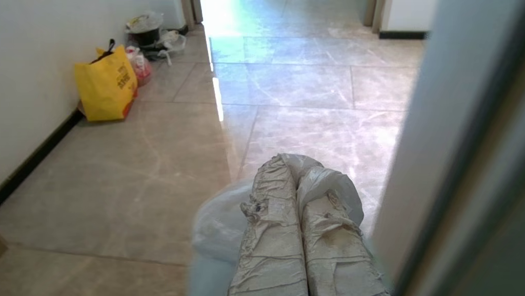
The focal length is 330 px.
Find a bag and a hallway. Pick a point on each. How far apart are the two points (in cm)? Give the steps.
Bag: pixel (105, 77), depth ≈ 131.1 cm
Hallway: pixel (285, 81), depth ≈ 163.3 cm
Offset across the image ≈ 73.8 cm
Depth offset = 163.3 - 131.1 = 32.2 cm
Total distance = sqrt(offset across the image^2 + depth offset^2) = sqrt(73.8^2 + 32.2^2) = 80.5 cm
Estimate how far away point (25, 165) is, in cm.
119.2
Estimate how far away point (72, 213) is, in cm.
106.3
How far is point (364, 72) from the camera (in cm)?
167.6
